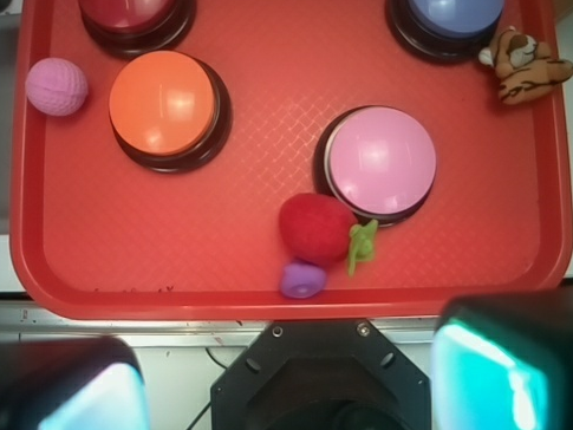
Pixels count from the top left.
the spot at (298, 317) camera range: 0.26 m
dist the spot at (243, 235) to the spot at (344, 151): 0.09 m
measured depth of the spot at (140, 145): 0.25 m
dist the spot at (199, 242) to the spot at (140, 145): 0.08 m
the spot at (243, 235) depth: 0.28 m
